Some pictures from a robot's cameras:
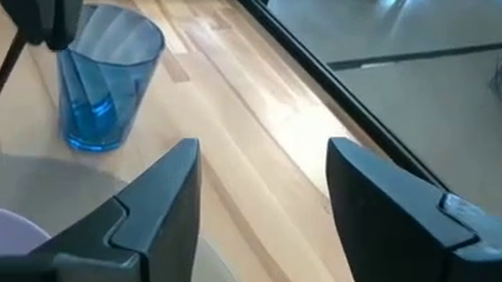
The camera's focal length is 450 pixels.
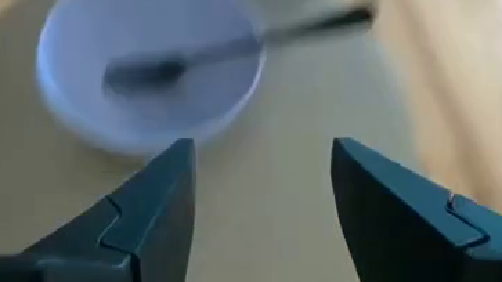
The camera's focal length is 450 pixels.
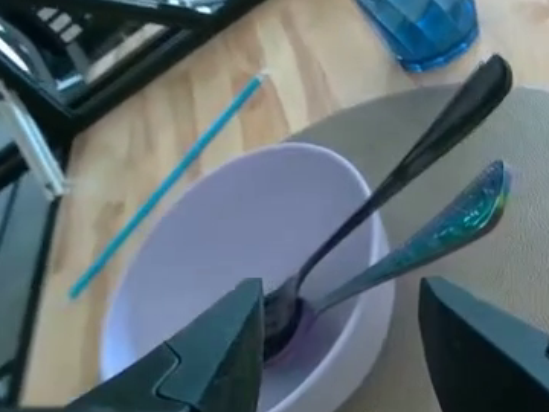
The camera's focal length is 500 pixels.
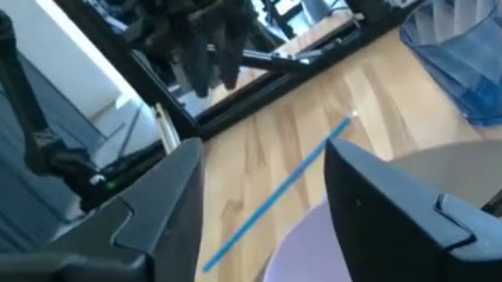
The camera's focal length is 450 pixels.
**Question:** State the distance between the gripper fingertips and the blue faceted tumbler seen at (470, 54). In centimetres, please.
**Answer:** 33.1 cm

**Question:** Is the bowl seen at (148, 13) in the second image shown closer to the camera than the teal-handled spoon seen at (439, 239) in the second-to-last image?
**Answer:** no

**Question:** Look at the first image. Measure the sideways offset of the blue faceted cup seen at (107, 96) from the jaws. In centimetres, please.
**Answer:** left: 11.2 cm

